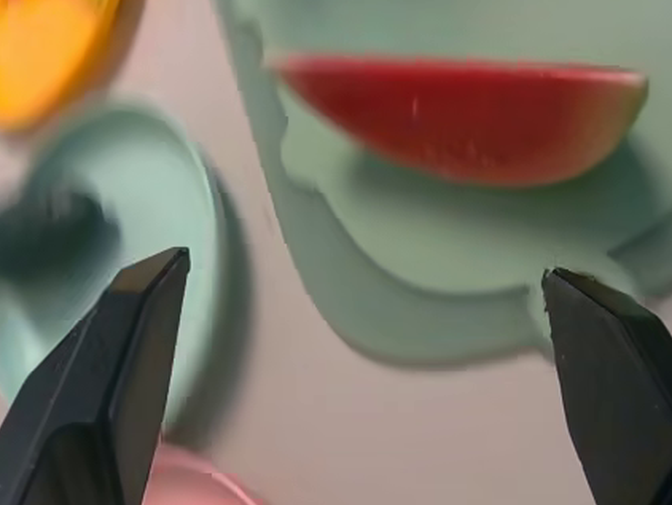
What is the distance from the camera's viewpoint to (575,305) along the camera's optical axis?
0.113 metres

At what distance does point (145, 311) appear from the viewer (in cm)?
9.7

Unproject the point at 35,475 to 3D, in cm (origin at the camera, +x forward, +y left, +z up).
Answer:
(7.0, 3.4, -2.5)

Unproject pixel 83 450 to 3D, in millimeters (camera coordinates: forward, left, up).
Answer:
(78, 32, -25)

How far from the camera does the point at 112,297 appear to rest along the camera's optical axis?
0.324 ft

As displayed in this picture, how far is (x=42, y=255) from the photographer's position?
0.357 meters

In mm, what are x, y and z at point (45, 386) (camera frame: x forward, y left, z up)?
(82, 39, -18)

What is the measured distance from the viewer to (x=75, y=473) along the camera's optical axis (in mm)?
79

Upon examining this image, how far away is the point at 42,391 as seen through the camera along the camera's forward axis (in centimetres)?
8.1

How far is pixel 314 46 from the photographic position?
305mm

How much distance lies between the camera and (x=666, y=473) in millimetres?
82

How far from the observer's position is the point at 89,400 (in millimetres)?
79

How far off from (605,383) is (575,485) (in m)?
0.130
